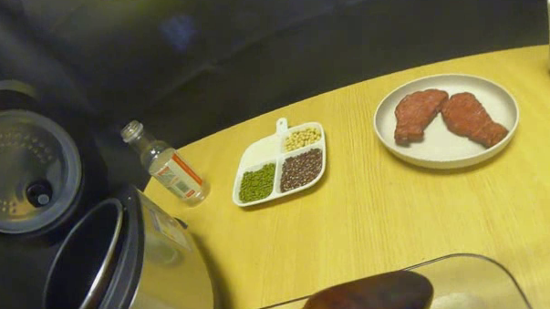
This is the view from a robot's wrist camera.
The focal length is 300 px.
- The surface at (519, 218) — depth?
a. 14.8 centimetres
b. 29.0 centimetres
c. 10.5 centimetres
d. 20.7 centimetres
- d. 20.7 centimetres
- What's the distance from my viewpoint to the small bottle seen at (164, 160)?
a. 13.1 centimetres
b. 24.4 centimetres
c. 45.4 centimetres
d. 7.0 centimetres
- c. 45.4 centimetres
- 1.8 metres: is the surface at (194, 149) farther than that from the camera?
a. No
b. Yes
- a. No
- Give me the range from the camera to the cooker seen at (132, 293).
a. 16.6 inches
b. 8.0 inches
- b. 8.0 inches
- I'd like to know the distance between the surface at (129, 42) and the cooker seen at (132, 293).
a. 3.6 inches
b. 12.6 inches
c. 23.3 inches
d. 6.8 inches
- c. 23.3 inches
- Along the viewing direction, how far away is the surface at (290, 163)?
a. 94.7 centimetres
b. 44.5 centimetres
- b. 44.5 centimetres
